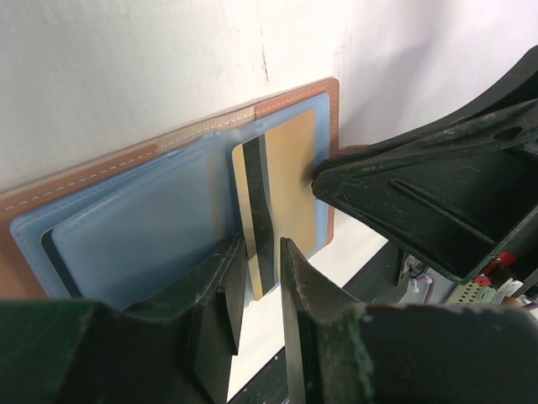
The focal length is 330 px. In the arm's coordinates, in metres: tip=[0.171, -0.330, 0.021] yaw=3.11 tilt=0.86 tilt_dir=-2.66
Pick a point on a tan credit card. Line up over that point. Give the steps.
Tan credit card: pixel (273, 164)
Spot straight below the gripper: (256, 237)
Offset right in the picture ≈ 0.012 m
Offset up in the picture ≈ 0.032 m
Picture right, in the arm's axes = (cos(yaw), sin(yaw)) = (cos(3.11), sin(3.11)) = (-1.000, 0.032)
Picture up, in the arm's axes = (-sin(yaw), cos(yaw)) = (-0.032, -1.000)
Move = offset right * picture right + offset up * picture up = 0.012 * (-1.000, 0.032) + 0.032 * (-0.032, -1.000) = (-0.013, -0.032) m
New position = tip + move = (0.171, -0.330) + (-0.013, -0.032) = (0.158, -0.362) m
Length of the move = sqrt((-0.013)^2 + (-0.032)^2) = 0.035 m
Lined up already (within 0.02 m)? 0.035 >= 0.02, so no
